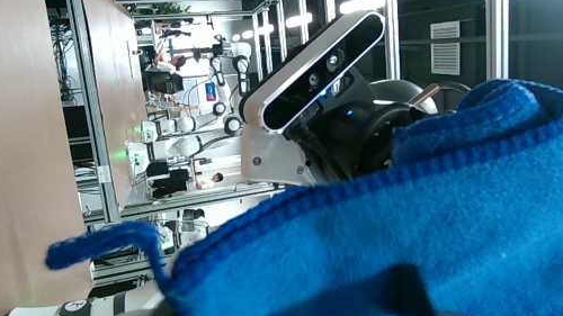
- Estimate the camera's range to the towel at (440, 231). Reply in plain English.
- The distance from the camera to the towel at (440, 231) is 15.5 centimetres.
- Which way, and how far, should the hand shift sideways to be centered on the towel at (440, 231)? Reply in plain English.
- The arm's lateral step to align the jaws with the towel at (440, 231) is 5.0 centimetres to the right.
